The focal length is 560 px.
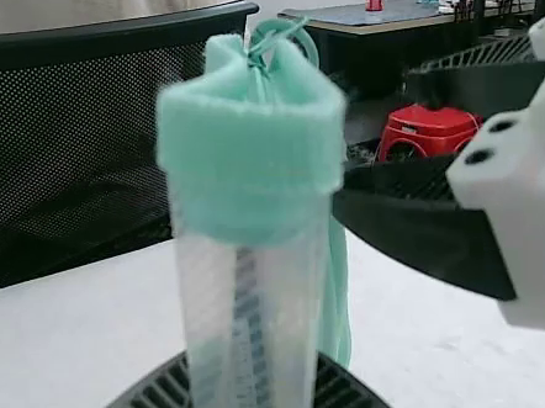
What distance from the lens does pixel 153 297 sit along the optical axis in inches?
14.91

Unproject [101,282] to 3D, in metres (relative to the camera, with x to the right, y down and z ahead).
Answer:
(-0.125, 0.058, 0.406)

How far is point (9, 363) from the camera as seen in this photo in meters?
0.34

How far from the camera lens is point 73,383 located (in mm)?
316

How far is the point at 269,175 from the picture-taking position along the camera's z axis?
0.08 metres

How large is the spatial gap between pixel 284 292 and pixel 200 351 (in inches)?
0.72

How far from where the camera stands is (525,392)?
29.8cm

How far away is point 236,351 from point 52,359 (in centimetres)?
29.1

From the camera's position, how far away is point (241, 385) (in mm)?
90

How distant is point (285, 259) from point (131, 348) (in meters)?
0.28

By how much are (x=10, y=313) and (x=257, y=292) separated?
359 millimetres

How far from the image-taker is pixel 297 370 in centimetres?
9.1

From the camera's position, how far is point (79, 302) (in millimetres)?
388

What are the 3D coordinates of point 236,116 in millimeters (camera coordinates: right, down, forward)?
(-5, -12, 74)

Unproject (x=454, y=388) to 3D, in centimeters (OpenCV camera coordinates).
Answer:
(10.2, 10.3, 30.7)

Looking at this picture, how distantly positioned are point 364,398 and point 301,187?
41mm

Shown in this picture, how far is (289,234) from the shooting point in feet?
0.27
